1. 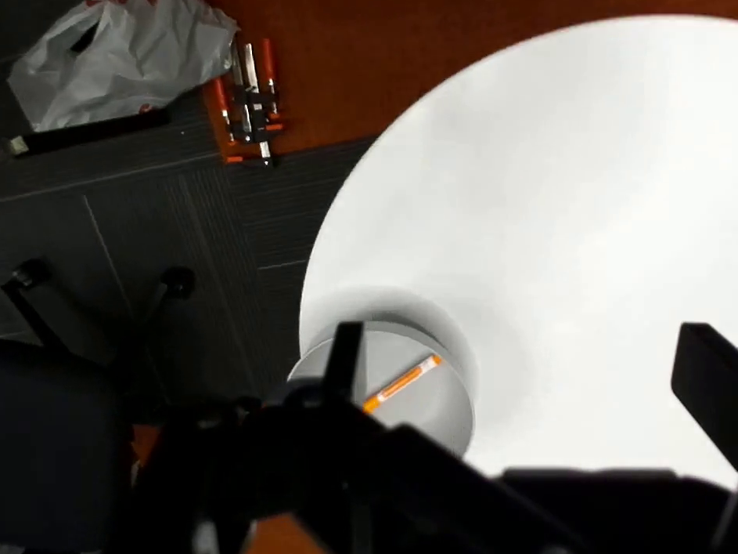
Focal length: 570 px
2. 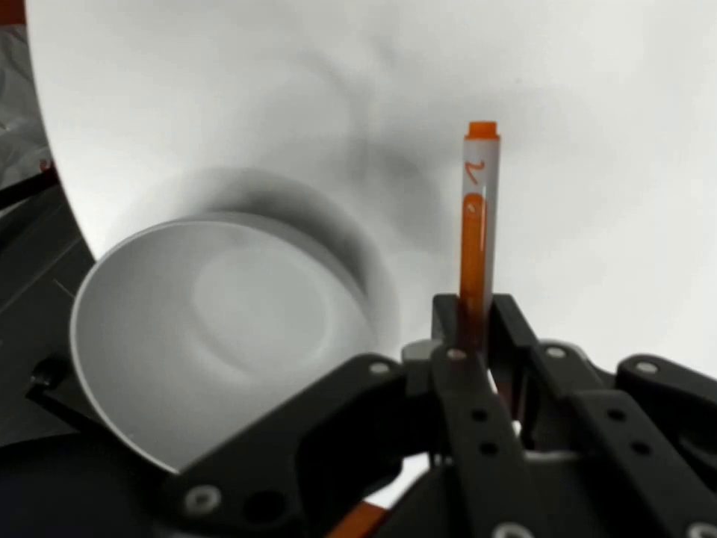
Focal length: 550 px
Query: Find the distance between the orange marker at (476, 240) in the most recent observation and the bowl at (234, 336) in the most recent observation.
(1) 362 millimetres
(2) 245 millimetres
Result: 2
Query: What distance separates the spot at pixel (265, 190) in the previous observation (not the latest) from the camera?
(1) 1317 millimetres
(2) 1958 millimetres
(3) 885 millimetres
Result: 1
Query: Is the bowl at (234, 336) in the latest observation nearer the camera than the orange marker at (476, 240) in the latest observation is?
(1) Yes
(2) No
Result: 2
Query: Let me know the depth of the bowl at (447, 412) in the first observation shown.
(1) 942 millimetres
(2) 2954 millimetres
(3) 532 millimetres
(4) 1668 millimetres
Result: 3
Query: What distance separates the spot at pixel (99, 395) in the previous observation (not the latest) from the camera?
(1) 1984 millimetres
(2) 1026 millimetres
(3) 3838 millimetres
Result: 2
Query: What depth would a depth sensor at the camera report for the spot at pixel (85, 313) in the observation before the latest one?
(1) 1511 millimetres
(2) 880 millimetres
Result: 1
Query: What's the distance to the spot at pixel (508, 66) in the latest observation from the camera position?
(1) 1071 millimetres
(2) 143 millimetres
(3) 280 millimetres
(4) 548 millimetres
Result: 3
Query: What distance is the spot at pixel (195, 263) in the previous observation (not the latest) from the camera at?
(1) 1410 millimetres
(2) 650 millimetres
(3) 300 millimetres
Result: 1
